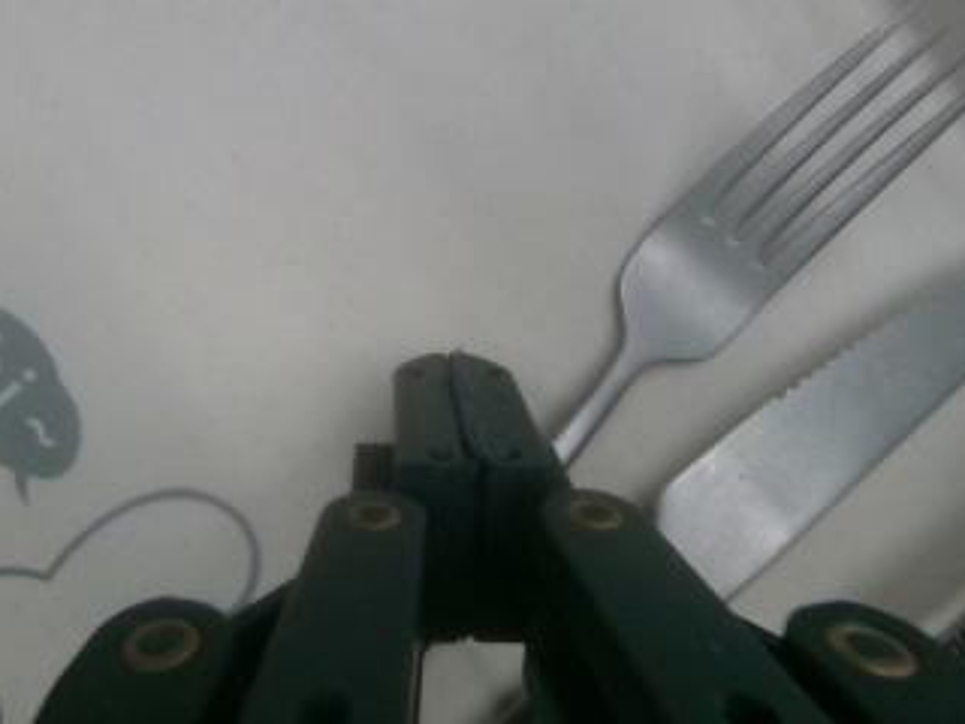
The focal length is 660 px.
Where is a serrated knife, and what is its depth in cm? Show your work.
Pixel: (836, 420)
Edges: (822, 368), (895, 448)
Apparent size = √((895 - 822)² + (448 - 368)²) = 108 px
Real size ≈ 1.9 cm
Depth = focal length · real size / apparent size = 660 · 1.9 / 108 = 11.6 cm
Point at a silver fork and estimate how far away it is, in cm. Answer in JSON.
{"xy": [716, 239], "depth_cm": 12.1}
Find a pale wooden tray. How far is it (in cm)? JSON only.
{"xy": [203, 182], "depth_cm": 11.6}
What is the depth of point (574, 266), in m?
0.119
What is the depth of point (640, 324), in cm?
11.9
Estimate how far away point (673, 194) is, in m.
0.122
